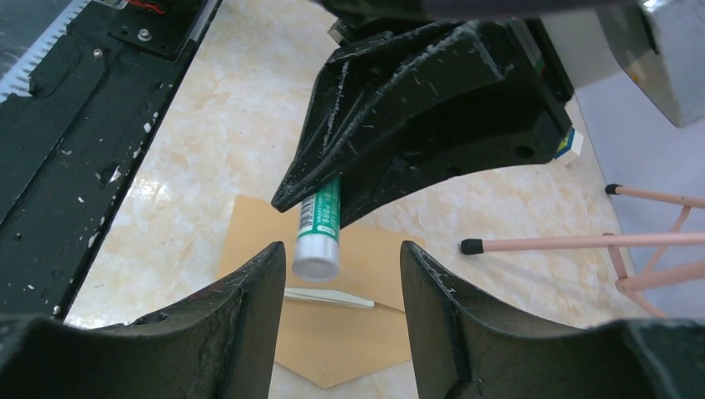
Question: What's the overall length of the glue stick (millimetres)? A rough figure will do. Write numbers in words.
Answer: forty-one millimetres

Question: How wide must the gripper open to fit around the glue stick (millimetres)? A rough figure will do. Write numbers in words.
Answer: seventeen millimetres

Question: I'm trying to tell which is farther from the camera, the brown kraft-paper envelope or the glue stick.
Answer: the brown kraft-paper envelope

